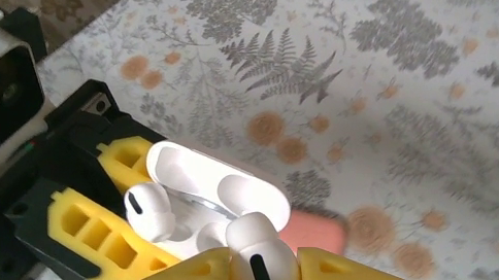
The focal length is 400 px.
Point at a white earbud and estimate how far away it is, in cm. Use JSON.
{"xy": [150, 215], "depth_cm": 14.4}
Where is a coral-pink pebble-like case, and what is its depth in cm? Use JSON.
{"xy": [305, 231], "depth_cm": 33.7}
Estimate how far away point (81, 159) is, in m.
0.182
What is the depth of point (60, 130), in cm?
18.1
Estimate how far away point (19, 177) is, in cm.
16.7
